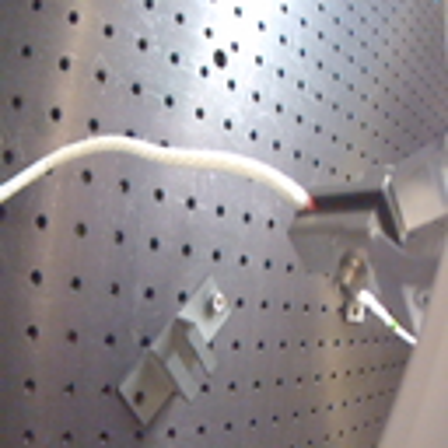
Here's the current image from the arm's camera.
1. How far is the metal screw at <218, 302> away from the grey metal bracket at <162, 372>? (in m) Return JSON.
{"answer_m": 0.056}
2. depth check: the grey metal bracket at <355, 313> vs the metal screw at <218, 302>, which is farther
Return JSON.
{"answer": "grey metal bracket"}
